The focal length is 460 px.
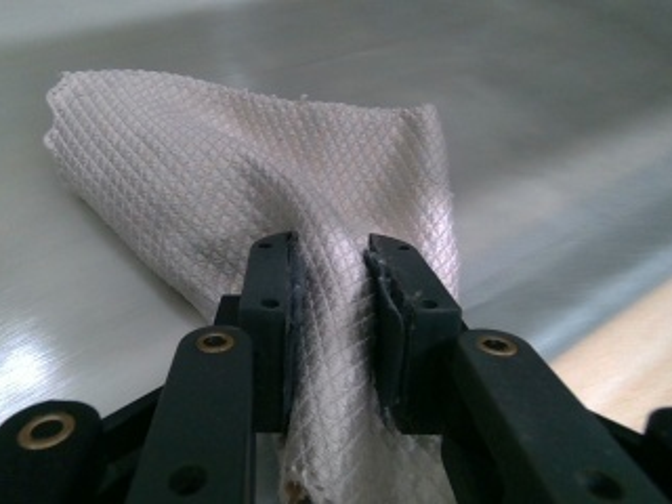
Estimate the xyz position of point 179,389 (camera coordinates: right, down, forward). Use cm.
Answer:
(-2.2, 1.9, 6.1)

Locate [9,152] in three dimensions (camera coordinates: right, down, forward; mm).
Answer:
(-101, -31, 131)

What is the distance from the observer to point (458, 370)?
0.072 m

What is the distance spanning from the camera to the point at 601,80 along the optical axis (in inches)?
8.58

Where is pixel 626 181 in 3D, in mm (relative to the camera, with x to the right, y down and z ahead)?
(107, -26, 178)

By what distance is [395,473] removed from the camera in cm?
8.5

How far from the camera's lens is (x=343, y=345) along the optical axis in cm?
8.9

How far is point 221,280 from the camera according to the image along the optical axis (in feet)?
0.339

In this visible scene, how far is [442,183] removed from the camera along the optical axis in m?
0.150

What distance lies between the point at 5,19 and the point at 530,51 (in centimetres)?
23.2

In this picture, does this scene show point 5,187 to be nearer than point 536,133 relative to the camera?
Yes

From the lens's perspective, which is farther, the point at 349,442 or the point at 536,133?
the point at 536,133

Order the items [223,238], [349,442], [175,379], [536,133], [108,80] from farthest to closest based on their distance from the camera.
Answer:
1. [536,133]
2. [108,80]
3. [223,238]
4. [349,442]
5. [175,379]

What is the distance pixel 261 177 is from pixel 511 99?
12.4 centimetres

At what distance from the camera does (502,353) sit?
0.073 meters

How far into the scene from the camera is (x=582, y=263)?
0.495ft

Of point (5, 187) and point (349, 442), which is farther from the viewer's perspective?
point (5, 187)

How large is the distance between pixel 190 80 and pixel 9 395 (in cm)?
11.5

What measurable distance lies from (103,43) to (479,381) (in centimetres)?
19.1

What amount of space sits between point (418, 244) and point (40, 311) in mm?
101

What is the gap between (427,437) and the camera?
0.087 metres

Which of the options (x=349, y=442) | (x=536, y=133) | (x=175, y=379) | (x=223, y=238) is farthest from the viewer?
(x=536, y=133)

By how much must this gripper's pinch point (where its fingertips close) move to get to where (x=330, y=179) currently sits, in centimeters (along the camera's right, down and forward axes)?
(0.0, -3.0, 3.0)

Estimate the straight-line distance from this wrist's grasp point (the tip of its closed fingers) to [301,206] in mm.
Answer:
21

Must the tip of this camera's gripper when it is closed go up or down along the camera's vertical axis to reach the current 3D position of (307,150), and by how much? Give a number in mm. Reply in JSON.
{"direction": "up", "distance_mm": 41}

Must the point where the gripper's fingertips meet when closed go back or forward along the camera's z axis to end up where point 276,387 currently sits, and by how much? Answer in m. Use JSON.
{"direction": "back", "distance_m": 0.034}

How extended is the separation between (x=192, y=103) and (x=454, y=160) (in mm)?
96
